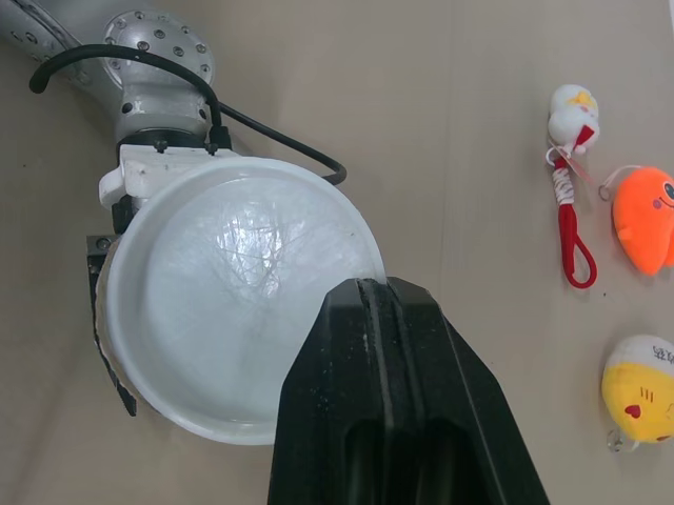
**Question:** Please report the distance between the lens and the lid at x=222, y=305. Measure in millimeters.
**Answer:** Approximately 105 millimeters.

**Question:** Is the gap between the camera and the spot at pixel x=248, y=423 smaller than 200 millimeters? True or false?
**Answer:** true

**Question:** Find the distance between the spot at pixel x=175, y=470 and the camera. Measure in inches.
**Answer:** Roughly 8.8 inches from the viewpoint.

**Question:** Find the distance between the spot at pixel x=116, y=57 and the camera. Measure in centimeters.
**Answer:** Close to 19.8 centimeters.

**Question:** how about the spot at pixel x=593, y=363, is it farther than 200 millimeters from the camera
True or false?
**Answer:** true

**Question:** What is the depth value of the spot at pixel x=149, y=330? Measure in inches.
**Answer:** Looks like 3.9 inches.

